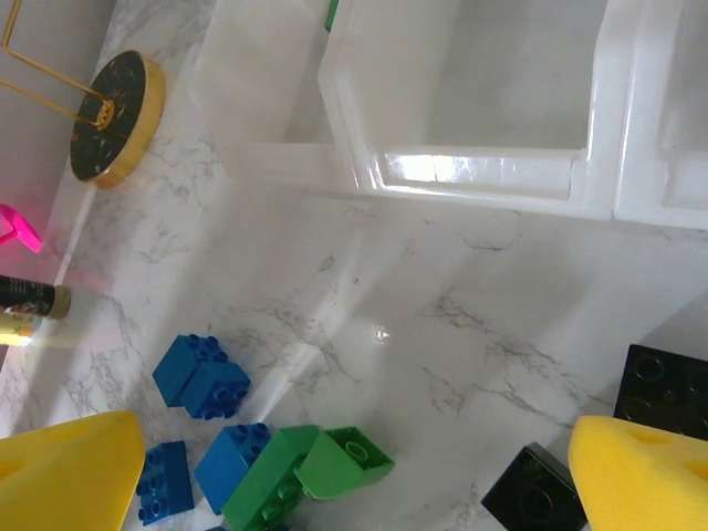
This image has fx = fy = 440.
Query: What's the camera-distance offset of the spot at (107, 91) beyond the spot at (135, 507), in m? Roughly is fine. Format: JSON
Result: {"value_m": 0.15}
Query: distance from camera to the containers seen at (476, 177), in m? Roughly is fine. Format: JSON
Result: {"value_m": 0.20}
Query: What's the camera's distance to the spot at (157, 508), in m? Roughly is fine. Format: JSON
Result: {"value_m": 0.29}
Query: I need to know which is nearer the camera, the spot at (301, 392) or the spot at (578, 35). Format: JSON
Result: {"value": "spot at (578, 35)"}
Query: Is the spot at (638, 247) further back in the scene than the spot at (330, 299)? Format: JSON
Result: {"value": false}
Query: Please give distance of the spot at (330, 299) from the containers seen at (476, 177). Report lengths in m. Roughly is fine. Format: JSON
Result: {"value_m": 0.12}
